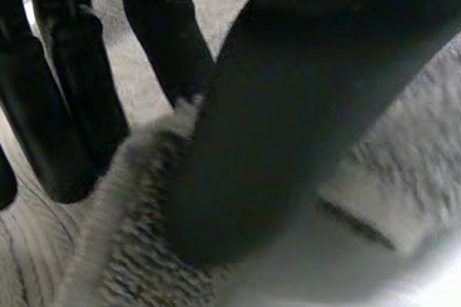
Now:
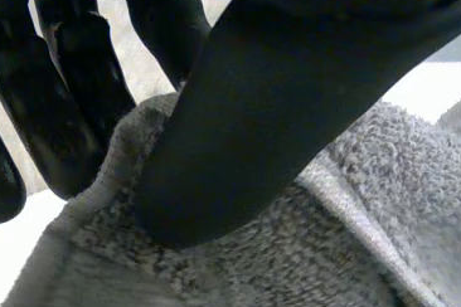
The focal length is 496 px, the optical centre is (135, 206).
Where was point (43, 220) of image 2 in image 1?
out of view
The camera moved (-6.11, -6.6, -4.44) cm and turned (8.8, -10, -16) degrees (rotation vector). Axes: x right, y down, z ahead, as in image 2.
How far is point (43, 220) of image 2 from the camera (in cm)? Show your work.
Same point in image 1: out of view, so can't triangulate
Depth by eye ~ 58.5 cm
